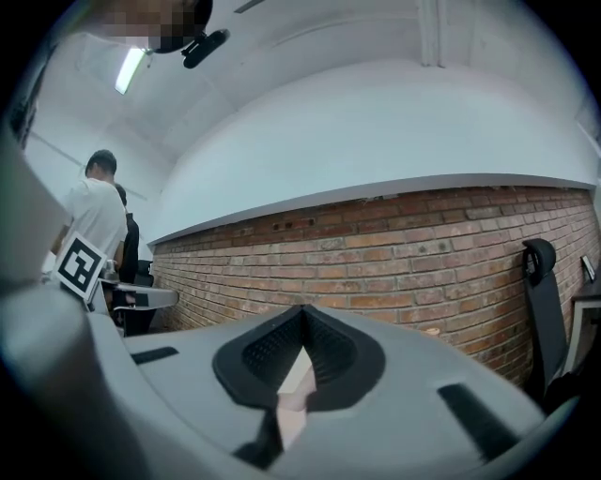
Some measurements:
In terms of distance to the camera, between the spot at (x=360, y=209) and the spot at (x=244, y=134) the larger belongs to the spot at (x=244, y=134).
Measured in 3D, the distance from the spot at (x=326, y=172) to the spot at (x=411, y=127) is 0.47 metres.
Relative to the camera, the spot at (x=214, y=163) is deeper than the spot at (x=314, y=302) by 0.47 metres.
In camera coordinates, the spot at (x=236, y=127) has a depth of 1.13 metres.
A straight line from the spot at (x=244, y=134) to the spot at (x=360, y=209) would be 1.10 metres long.
Relative to the camera, the spot at (x=326, y=172) sits at a depth of 0.54 metres.
